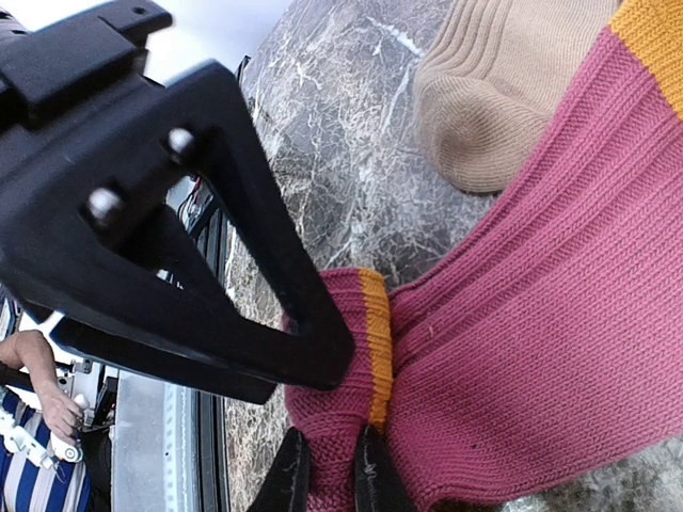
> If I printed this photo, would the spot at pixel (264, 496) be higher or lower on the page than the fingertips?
lower
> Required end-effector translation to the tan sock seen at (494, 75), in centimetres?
right: 4.8 centimeters / up: 9.6 centimeters / forward: 4.5 centimeters
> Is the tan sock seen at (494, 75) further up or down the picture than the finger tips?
up
